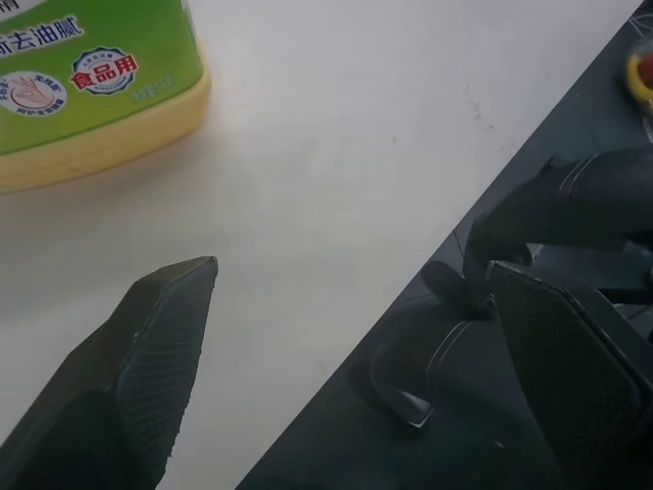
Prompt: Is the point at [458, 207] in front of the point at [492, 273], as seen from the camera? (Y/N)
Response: N.

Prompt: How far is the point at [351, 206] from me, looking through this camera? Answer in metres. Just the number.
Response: 0.198

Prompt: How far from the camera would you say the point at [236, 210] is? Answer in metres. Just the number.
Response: 0.192

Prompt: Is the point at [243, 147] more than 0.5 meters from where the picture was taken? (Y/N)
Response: N.

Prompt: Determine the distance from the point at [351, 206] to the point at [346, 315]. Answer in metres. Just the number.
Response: 0.054

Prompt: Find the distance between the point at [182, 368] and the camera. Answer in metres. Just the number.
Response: 0.077

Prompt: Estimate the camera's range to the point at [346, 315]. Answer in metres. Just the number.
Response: 0.183

